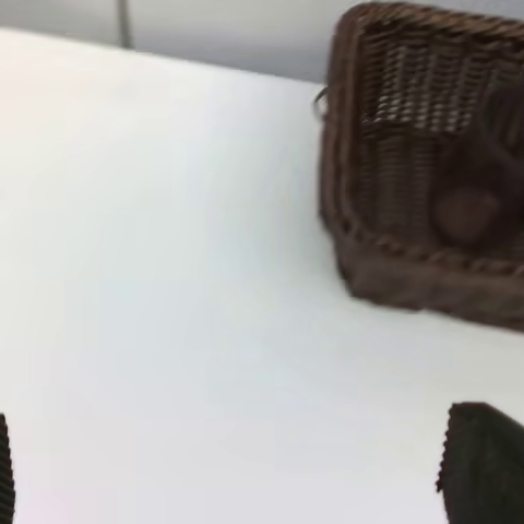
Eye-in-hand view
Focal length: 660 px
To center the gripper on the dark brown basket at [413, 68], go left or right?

In this image, the dark brown basket at [413, 68] sits on the gripper's right.

